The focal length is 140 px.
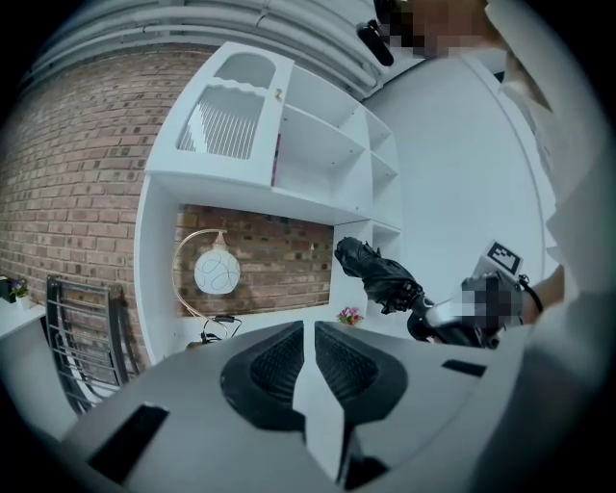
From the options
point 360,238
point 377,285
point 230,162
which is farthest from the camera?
point 360,238

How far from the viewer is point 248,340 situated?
0.248 feet

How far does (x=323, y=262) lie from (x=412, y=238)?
58.0 centimetres

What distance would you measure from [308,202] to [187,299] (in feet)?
2.08

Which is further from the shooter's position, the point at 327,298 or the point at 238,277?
the point at 327,298

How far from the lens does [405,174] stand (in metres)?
0.84

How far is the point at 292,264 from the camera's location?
74.8 cm

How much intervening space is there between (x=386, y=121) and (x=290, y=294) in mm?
1535

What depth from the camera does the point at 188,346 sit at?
0.36 meters

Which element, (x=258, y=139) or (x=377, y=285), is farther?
(x=258, y=139)

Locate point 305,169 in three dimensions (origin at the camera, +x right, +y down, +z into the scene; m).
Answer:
(-0.009, -0.394, 0.684)

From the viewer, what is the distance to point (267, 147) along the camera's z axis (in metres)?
0.33

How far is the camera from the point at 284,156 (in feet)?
2.04

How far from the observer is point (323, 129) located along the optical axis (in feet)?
1.55

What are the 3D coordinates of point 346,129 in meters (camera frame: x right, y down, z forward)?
(0.220, -0.658, 0.663)

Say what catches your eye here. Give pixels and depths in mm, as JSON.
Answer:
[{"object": "umbrella", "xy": [378, 274], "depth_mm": 226}]

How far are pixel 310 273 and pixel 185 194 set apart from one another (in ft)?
2.21

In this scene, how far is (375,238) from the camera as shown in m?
0.84
